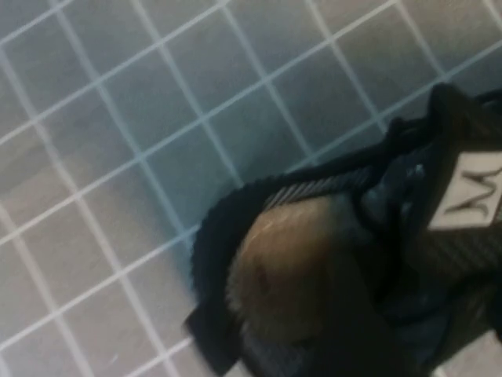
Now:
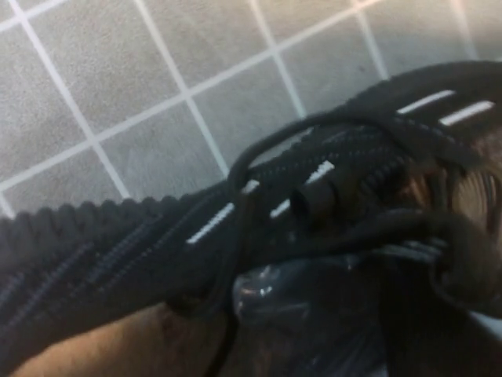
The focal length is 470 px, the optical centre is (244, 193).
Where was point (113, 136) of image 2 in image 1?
[329, 151]
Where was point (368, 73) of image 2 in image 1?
out of view
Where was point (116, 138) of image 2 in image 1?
[332, 153]
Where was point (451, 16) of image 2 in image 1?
out of view
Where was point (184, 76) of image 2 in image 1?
[378, 104]
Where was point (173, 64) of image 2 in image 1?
[370, 97]
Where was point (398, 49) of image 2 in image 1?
out of view
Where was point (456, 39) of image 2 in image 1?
out of view
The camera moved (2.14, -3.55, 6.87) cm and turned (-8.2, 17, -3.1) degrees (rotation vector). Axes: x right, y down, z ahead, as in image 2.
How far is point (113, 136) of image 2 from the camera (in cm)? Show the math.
Same point in image 1: (329, 151)
Lens distortion: small
Corrected for the turn = (329, 151) rotated by (8.2, -17, 3.1) degrees = (193, 83)
Disparity in x = 193 - 113 = 80 px
Pixels from centre = 193 - 244 = -51 px
Depth = (focal length * move right - pixels from centre * move ahead) / disparity = (470 * 2.14 - (-51) * 6.87) / 80 = (1005.8 - (-350.37)) / 80 = 1356.17 / 80 = 17.0 cm
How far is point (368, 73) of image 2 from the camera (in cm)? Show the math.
Same point in image 1: out of view, so can't triangulate
Estimated depth: about 19.2 cm
